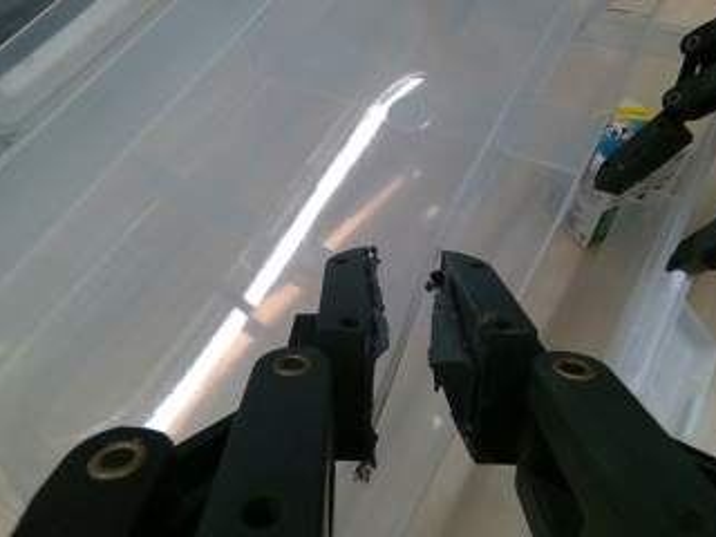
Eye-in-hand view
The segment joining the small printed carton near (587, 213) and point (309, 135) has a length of 21.4 cm.
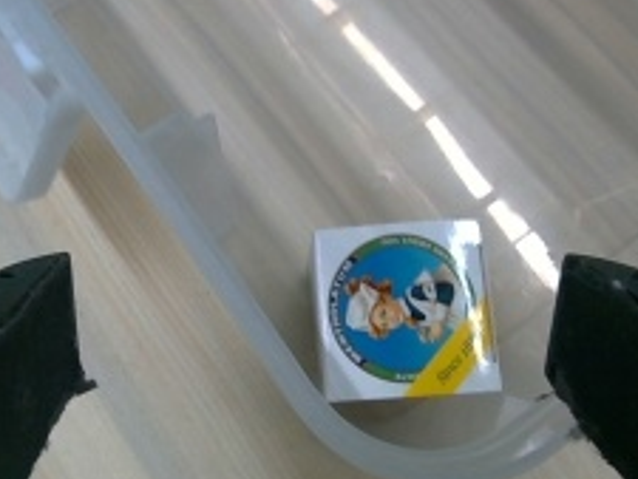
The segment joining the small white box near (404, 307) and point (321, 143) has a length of 10.4 cm.
